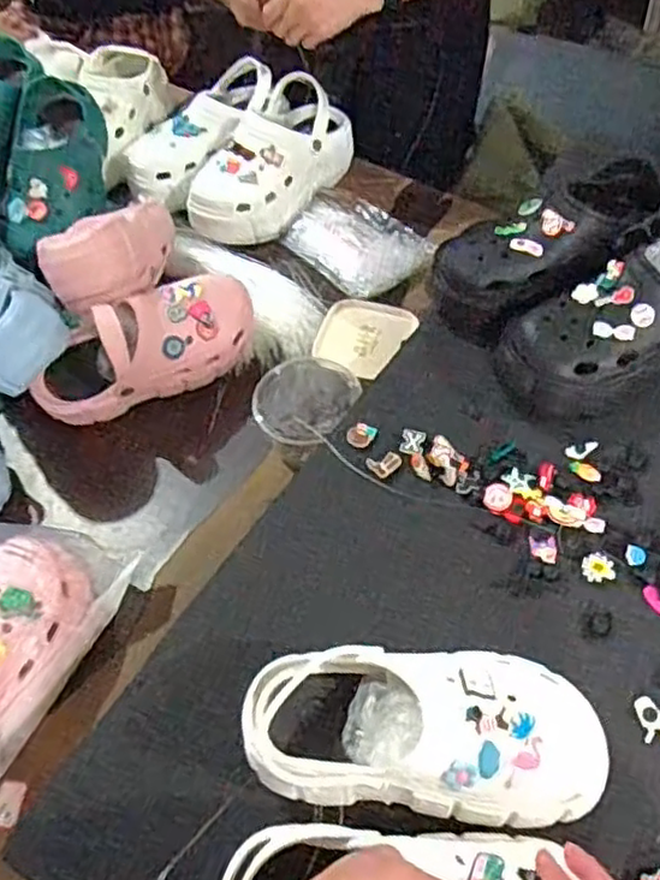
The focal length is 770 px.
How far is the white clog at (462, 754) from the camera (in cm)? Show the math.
Endpoints: (240, 719), (608, 747)
Physical size ≈ 26.1 cm
Size in pixels = √((608 - 240)² + (747 - 719)²) = 369 px
Depth = focal length × physical size / size in pixels = 770 × 26.1 / 369 = 54.5 cm
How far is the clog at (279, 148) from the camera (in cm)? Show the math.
Endpoints: (199, 234), (333, 106)
Physical size ≈ 25.5 cm
Size in pixels = √((333 - 199)² + (234 - 106)²) = 185 px
Depth = focal length × physical size / size in pixels = 770 × 25.5 / 185 = 106.1 cm
